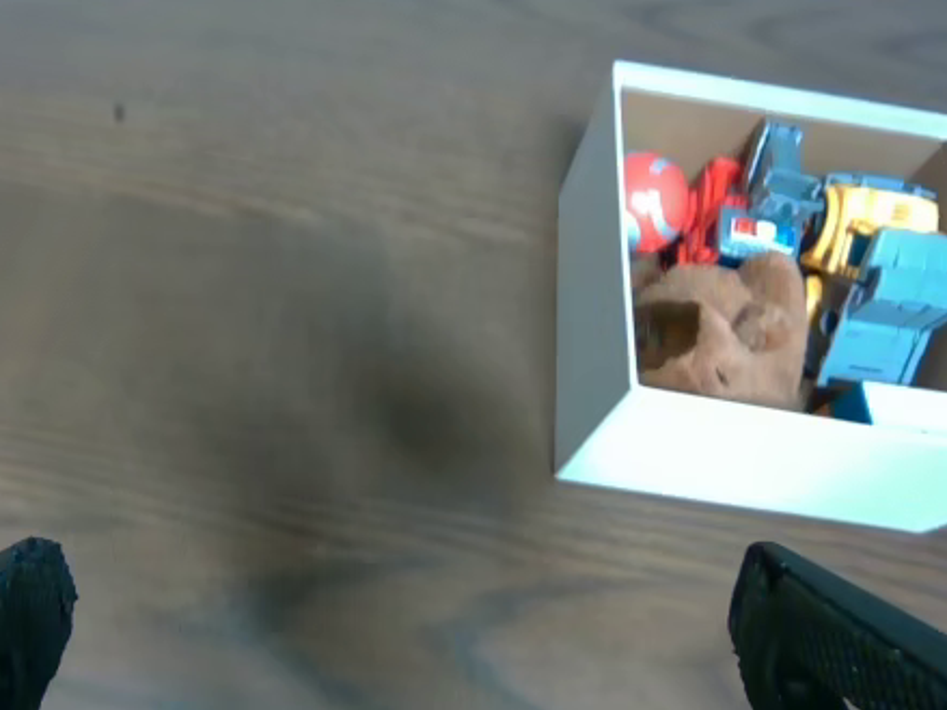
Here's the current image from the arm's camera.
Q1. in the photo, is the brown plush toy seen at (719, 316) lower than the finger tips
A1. No.

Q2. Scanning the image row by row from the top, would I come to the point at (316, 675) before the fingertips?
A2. No.

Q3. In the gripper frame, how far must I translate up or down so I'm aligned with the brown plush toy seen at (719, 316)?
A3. The TCP, moving up or down in the end effector's frame to center on the brown plush toy seen at (719, 316), needs to go 4.6 centimetres down.

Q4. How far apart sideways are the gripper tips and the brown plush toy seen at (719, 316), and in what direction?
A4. The sideways correction needed to align the end effector with the brown plush toy seen at (719, 316) is 13.2 centimetres right.

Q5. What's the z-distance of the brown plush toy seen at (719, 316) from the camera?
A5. From where the picture was taken, the brown plush toy seen at (719, 316) is about 28.1 centimetres away.

